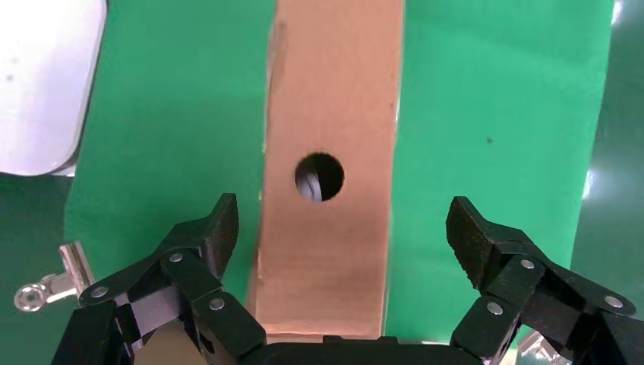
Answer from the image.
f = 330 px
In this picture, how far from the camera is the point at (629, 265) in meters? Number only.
0.426
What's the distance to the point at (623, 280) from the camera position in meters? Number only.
0.425
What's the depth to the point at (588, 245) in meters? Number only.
0.422
